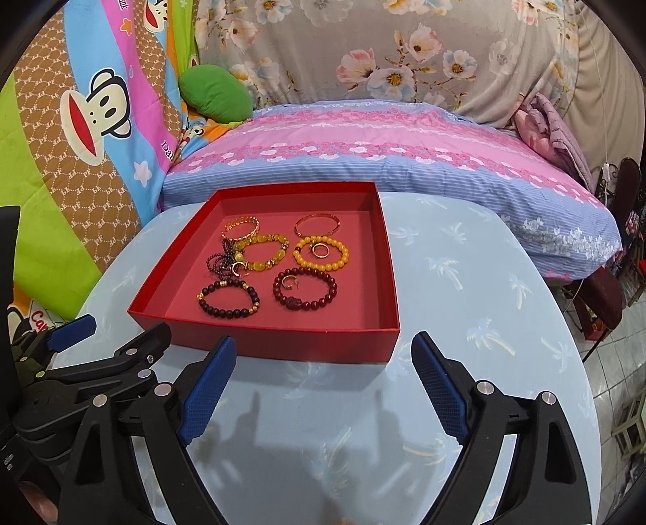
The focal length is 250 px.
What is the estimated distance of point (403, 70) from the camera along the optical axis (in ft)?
2.60

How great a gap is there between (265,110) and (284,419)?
46.30 inches

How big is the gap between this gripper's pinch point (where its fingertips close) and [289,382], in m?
0.08

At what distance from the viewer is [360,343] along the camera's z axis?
0.17 m

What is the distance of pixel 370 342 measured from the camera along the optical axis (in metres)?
0.17

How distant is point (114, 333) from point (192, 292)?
0.12 m

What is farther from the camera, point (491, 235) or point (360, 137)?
point (360, 137)

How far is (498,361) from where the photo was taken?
175 millimetres

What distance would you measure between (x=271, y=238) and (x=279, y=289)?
92mm

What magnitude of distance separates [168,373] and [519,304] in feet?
1.21

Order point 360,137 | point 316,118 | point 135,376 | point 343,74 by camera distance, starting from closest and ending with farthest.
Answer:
point 135,376 < point 360,137 < point 316,118 < point 343,74

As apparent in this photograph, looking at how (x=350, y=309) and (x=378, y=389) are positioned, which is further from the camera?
(x=350, y=309)

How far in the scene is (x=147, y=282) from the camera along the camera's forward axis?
0.21m

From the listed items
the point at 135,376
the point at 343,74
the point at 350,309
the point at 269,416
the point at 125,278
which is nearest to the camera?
the point at 135,376

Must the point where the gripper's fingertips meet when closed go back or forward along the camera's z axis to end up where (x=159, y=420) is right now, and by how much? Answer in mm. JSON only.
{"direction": "back", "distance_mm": 78}

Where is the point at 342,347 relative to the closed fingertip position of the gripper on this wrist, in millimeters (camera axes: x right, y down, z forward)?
(12, 18, 44)

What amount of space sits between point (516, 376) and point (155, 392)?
0.25 meters

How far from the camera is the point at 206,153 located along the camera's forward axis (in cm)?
56.4

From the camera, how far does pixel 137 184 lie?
376 mm

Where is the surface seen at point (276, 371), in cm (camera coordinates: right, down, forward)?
(-3.9, 8.2, 19.2)

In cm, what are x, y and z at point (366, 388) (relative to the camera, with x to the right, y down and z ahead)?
(3.3, 9.0, 17.7)

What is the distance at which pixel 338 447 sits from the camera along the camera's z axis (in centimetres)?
14.5

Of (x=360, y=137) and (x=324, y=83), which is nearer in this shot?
(x=360, y=137)

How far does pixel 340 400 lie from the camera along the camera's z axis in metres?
0.17

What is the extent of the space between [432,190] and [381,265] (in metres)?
0.26

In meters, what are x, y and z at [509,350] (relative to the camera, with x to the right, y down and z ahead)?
(0.174, 0.074, 0.179)

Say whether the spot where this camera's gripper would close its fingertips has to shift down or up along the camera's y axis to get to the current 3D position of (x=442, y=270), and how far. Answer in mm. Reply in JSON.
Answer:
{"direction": "up", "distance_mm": 38}
